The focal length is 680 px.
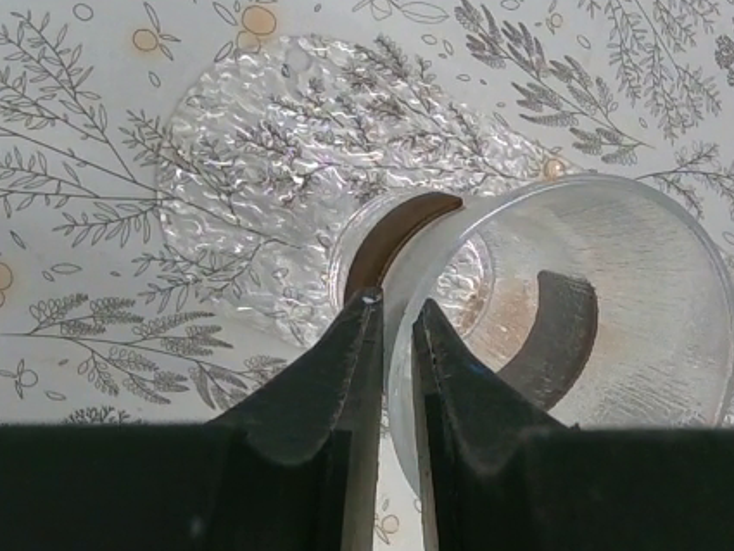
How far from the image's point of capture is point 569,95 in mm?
294

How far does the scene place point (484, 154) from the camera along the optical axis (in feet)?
0.931

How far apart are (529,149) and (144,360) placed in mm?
178

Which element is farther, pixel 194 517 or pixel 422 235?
pixel 422 235

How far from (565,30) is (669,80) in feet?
0.196

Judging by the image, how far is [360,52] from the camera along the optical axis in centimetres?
26.7

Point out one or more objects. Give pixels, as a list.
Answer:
- clear cup (608,275)

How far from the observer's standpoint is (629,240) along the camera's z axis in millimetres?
157

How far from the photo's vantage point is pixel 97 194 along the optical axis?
0.245 metres

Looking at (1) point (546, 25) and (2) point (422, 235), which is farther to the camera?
(1) point (546, 25)

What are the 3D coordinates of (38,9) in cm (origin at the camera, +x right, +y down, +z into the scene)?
(-11.5, -9.3, 23.6)

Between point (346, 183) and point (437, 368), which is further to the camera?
point (346, 183)

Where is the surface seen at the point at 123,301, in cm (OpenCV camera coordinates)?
(-8.7, 0.9, 24.9)

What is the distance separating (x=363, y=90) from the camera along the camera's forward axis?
268 millimetres

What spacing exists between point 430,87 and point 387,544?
18.8cm

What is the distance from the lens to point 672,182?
312 mm

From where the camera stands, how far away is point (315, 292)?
268mm

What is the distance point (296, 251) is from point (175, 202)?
0.158 feet
